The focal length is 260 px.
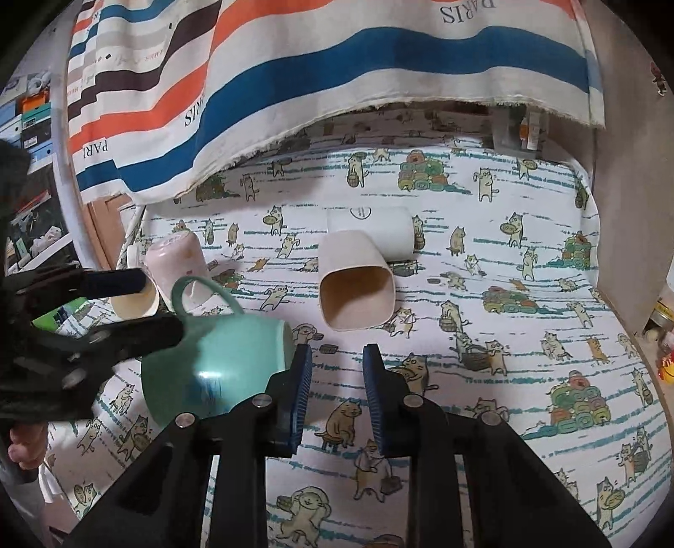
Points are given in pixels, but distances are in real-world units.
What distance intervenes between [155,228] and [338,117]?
0.492m

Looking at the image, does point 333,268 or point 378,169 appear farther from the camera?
point 378,169

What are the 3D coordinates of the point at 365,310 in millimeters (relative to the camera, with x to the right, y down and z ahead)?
(28, 27, 265)

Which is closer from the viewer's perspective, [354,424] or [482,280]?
[354,424]

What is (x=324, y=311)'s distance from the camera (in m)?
0.240

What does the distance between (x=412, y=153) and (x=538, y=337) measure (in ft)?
0.949

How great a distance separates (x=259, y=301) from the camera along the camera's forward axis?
12.26 inches

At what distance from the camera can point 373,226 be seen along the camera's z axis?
0.307 meters

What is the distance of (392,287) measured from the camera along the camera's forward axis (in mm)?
229

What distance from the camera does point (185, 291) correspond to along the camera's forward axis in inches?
11.74

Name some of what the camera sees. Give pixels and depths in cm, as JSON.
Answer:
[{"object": "green mug", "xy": [228, 371], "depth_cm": 11.9}, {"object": "white tumbler", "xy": [379, 230], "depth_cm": 30.7}]

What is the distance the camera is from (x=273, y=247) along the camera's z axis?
431 millimetres

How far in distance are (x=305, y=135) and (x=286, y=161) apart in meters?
0.145

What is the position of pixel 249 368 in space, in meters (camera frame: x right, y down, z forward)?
(-0.045, 0.043, 0.121)

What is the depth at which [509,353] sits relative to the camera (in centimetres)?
19.4

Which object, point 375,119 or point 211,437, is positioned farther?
point 375,119

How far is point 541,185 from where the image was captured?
280 mm

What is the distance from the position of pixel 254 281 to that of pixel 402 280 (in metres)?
0.201
